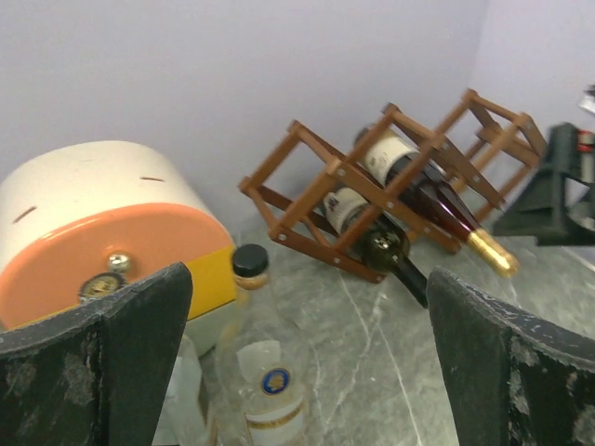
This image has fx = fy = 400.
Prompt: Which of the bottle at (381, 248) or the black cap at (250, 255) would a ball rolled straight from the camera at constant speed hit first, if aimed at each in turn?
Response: The black cap

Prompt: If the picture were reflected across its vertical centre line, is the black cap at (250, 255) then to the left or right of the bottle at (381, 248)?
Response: Right

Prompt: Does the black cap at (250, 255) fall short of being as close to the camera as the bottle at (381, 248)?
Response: No

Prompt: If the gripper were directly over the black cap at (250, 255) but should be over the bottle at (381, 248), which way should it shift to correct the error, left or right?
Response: Right

